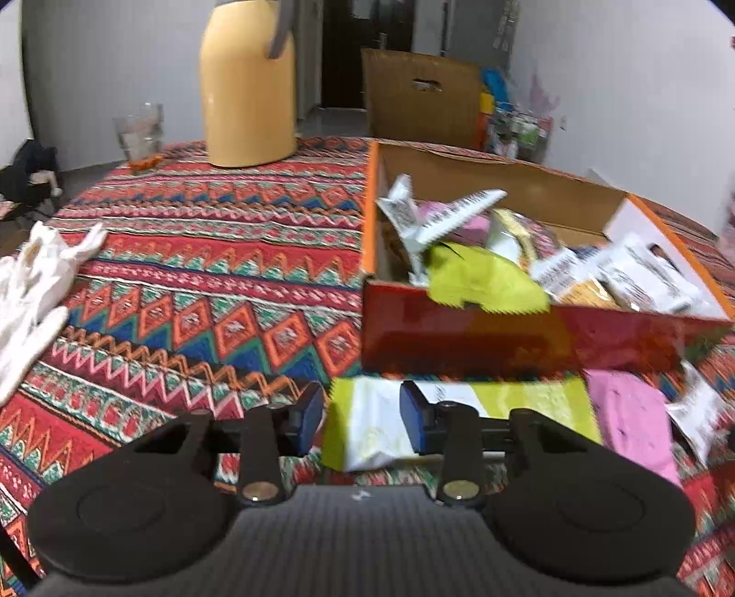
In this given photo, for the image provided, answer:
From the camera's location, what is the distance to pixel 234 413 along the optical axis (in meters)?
0.175

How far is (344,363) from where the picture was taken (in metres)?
0.207

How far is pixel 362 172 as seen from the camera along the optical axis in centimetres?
42.5

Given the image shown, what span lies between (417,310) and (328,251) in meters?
0.149

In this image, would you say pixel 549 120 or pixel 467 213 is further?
pixel 549 120

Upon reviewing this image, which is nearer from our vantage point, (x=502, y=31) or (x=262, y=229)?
(x=262, y=229)

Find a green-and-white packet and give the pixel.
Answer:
(362, 422)

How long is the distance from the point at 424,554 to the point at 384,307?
12.5 centimetres

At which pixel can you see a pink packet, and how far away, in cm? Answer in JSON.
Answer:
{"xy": [635, 418], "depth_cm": 15.5}

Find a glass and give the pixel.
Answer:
(138,133)

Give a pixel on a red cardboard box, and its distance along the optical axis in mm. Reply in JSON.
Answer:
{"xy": [459, 331], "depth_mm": 170}

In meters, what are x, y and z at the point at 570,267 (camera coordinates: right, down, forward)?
(0.160, -0.030, 0.228)

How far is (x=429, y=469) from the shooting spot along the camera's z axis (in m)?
0.157

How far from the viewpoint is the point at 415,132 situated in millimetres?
979

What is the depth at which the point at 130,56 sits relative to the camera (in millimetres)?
1777

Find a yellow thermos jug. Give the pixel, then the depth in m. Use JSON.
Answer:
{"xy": [247, 87], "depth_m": 0.362}

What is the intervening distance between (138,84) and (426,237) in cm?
320.5

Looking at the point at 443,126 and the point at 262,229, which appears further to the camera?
the point at 443,126

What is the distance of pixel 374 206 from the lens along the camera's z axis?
0.683ft

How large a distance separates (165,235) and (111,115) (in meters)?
3.241

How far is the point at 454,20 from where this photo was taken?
6.421 feet

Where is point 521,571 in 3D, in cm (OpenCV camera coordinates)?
(2.4, 4.0, 3.6)
